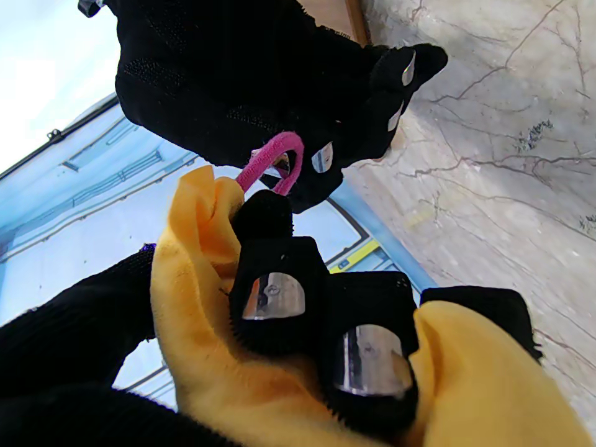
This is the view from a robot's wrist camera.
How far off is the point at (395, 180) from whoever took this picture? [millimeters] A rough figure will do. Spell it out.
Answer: Four hundred twenty-three millimetres.
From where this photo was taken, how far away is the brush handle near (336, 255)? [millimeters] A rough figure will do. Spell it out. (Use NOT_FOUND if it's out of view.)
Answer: NOT_FOUND
